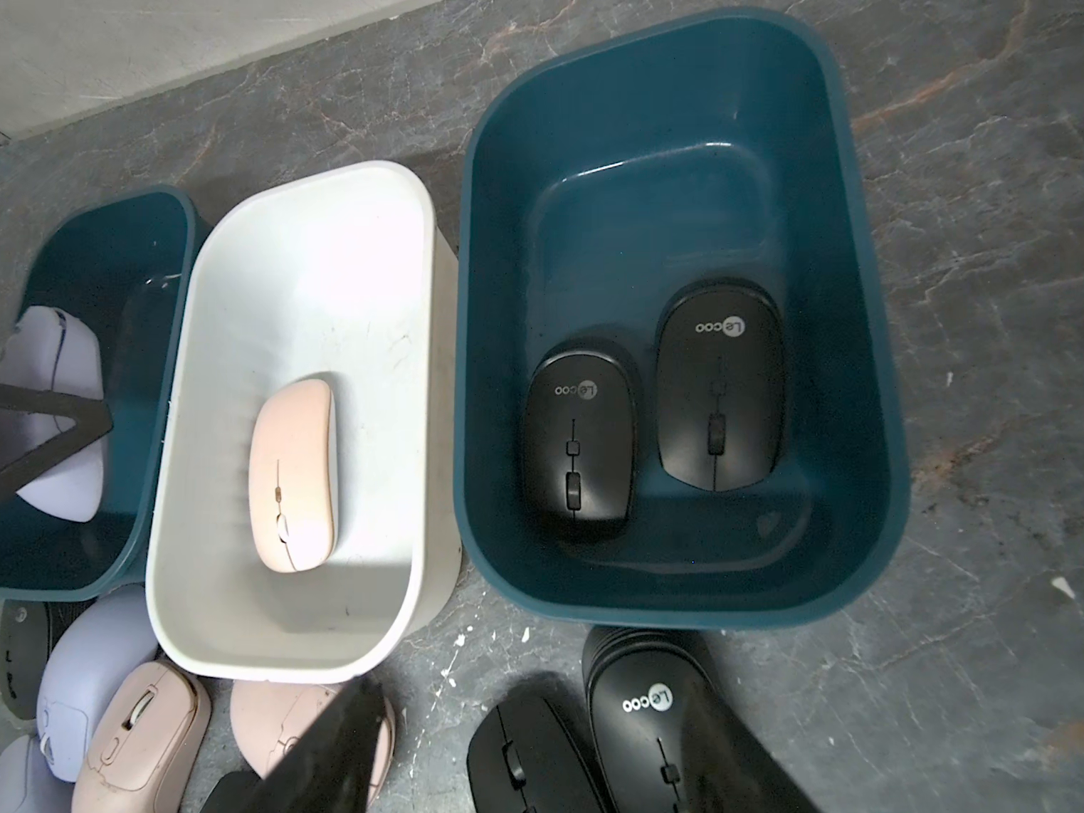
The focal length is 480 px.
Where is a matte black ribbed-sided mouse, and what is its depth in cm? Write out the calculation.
Position in the image: (580, 401)
Endpoints: (522, 443), (635, 443)
Span in the image = 635 − 522 = 113 px
Physical span ≈ 5.4 cm
Distance = focal length × physical span ÷ span in the image = 480 × 5.4 ÷ 113 = 22.9 cm
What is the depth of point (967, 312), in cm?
21.7
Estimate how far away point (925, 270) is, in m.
0.23
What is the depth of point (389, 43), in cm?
36.8
